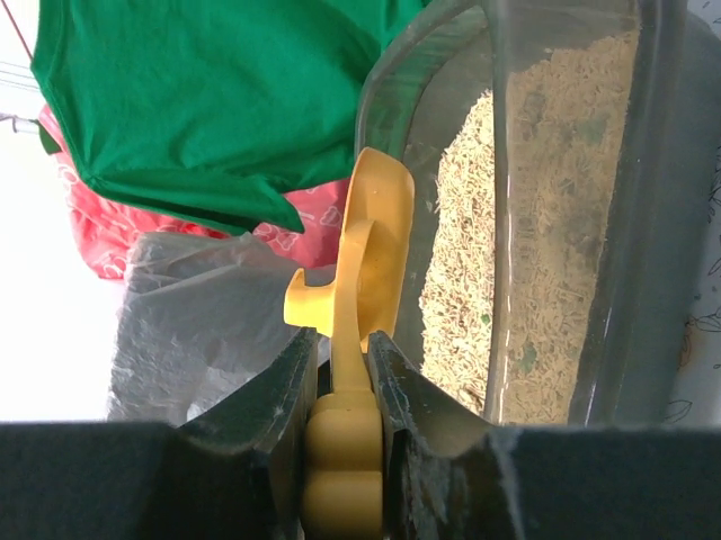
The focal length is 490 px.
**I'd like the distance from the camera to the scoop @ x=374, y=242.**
Roughly 20.7 cm.

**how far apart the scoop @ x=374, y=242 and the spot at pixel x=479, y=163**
They're about 19.8 cm apart.

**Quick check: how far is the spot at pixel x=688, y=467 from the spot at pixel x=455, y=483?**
1.7 cm

